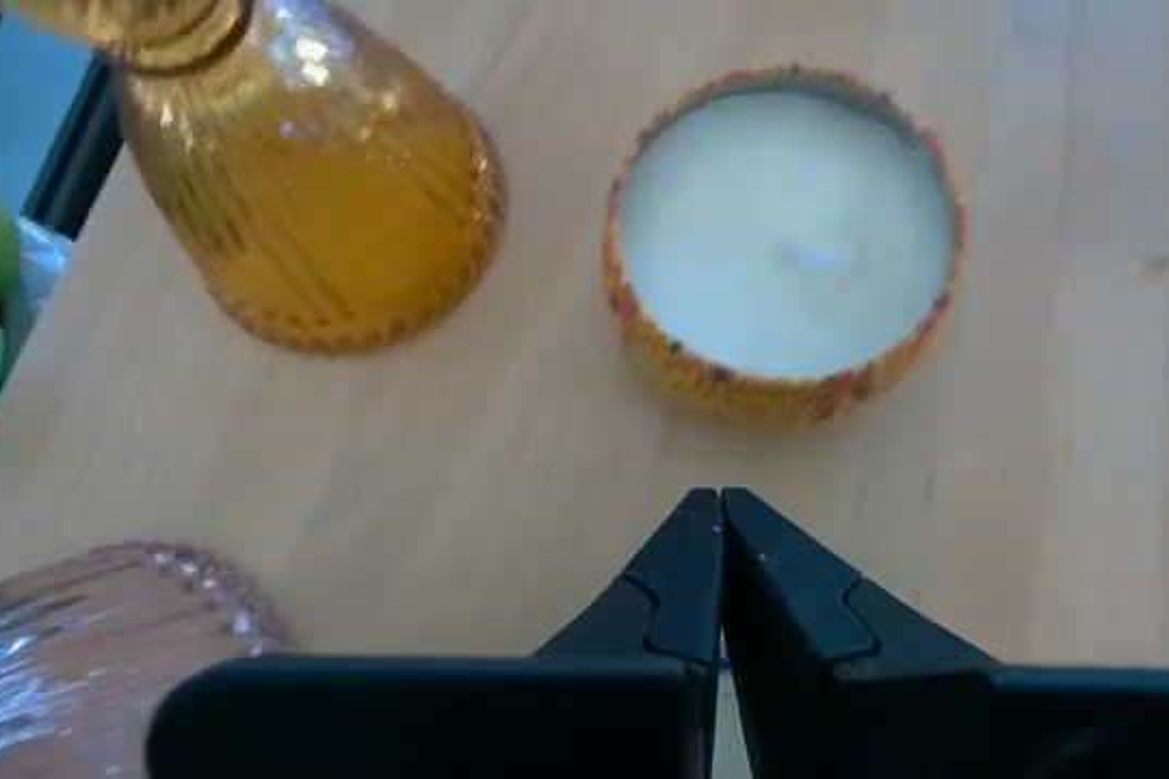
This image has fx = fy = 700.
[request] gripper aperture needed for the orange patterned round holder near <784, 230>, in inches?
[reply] It measures about 2.3 in.
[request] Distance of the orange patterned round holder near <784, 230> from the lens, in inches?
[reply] It's roughly 4.7 in from the lens.
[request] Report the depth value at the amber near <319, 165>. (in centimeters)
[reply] I'd say 11.3 cm.
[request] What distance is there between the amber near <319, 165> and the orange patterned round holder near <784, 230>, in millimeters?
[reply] Somewhere around 77 mm.
